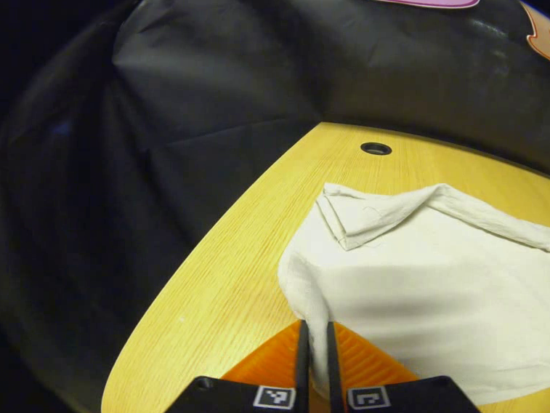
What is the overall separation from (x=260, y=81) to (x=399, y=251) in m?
0.419

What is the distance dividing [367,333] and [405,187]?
26.9 cm

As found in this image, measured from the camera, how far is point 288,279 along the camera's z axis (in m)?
0.168

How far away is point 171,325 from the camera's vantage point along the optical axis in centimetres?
18.8

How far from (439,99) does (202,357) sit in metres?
0.578

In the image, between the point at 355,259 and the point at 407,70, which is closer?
the point at 355,259

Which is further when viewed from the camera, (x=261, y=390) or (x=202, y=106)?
(x=202, y=106)

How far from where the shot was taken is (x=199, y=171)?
0.519 m

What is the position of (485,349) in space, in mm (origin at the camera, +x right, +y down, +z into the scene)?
(162, 129, 91)

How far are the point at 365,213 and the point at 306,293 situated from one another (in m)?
0.130

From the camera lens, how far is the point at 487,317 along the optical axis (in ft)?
0.381

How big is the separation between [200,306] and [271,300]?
7.2 cm

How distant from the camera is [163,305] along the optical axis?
20.8cm

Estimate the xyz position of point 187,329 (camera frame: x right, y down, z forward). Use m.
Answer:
(-0.090, 0.127, 0.183)

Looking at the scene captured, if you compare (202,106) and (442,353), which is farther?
(202,106)

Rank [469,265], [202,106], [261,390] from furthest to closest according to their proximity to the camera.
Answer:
[202,106]
[469,265]
[261,390]

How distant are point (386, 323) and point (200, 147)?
49.5 centimetres

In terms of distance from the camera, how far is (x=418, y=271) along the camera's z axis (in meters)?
0.175

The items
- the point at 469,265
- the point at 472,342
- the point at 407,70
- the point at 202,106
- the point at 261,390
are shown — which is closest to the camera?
the point at 261,390

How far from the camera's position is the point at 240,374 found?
7.7 cm

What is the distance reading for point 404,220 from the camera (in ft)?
0.763

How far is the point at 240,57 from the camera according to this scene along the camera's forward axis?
360mm

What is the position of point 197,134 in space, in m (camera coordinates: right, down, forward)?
(-0.172, -0.177, 0.465)
